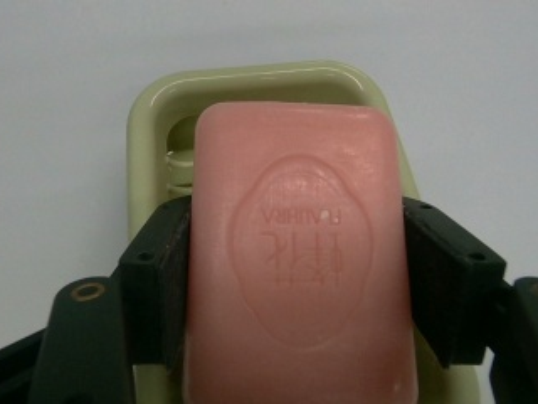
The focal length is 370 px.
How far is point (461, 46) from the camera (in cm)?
17.4
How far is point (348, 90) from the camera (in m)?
0.126
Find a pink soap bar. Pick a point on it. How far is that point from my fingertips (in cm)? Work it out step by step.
Where the fingertips would meet: at (285, 226), depth ≈ 11.4 cm
Pink soap bar: at (300, 335), depth ≈ 7.1 cm
Forward = object depth - fingertip depth = 7.1 - 11.4 = -4.3 cm
Right of the fingertips ≈ -0.1 cm
Down from the fingertips ≈ 1.9 cm
Straight-line distance = sqrt(forward^2 + right^2 + down^2) = sqrt((-4.3)^2 + (-0.1)^2 + 1.9^2) = 4.7 cm
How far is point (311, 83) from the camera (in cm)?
12.6
